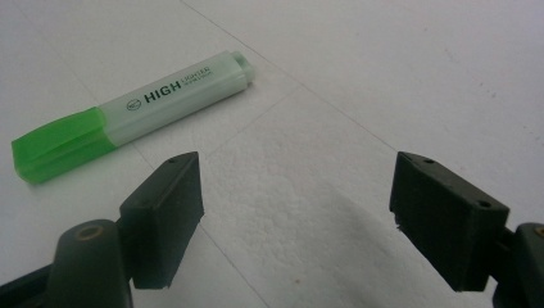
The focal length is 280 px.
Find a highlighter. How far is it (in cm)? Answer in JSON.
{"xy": [131, 111], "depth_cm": 13.6}
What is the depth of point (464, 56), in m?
0.175
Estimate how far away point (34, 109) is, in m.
0.157
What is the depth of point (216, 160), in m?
0.138
